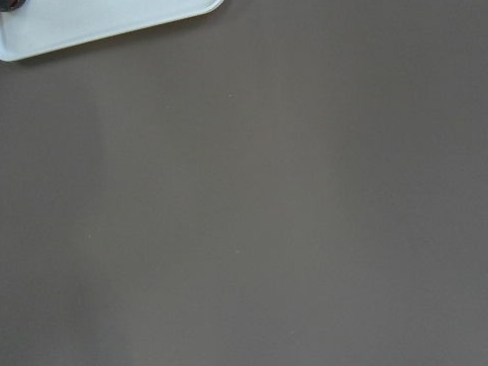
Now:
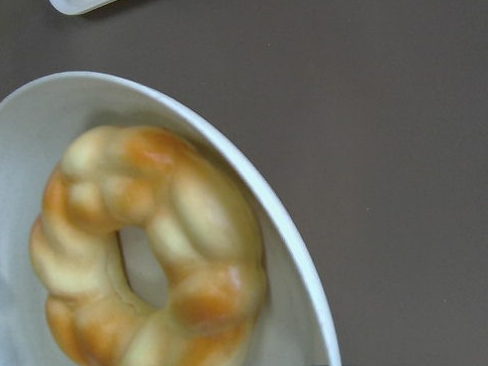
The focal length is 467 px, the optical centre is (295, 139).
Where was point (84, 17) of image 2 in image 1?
[18, 62]
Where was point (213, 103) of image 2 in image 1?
[120, 150]
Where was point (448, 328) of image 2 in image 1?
[289, 354]
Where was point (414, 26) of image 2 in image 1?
[276, 108]
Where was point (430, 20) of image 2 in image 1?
[288, 105]
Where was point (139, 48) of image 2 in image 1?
[63, 95]
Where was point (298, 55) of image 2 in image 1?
[188, 119]
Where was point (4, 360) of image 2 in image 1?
out of view
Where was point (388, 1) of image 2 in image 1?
[258, 85]
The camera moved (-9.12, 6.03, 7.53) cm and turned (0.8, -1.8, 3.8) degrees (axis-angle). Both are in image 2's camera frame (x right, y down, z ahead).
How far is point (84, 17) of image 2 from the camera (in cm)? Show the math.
Same point in image 1: (18, 62)
Lens distortion: small
Without the rotation = (18, 62) rotated by (-0.8, 1.8, -3.8) degrees = (34, 88)
Disparity in y = 88 − 17 = 71 px
Pixels from centre = 88 − 139 = -51 px
Depth = (focal length × move down − pixels from centre × move ahead) ÷ disparity = (467 × 6.03 − (-51) × 7.53) ÷ 71 = (2816.01 − (-384.03)) ÷ 71 = 3200.04 ÷ 71 = 45.1 cm
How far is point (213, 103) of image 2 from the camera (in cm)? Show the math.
Same point in image 1: (120, 150)
Lens distortion: small
Without the rotation = (120, 150) rotated by (-0.8, 1.8, -3.8) degrees = (138, 167)
Disparity in x = 138 − 213 = -75 px
Pixels from centre = 138 − 295 = -157 px
Depth = (focal length × move right − pixels from centre × move ahead) ÷ disparity = (467 × (-9.12) − (-157) × 7.53) ÷ (-75) = (-4259.04 − (-1182.21)) ÷ (-75) = -3076.83 ÷ (-75) = 41.0 cm
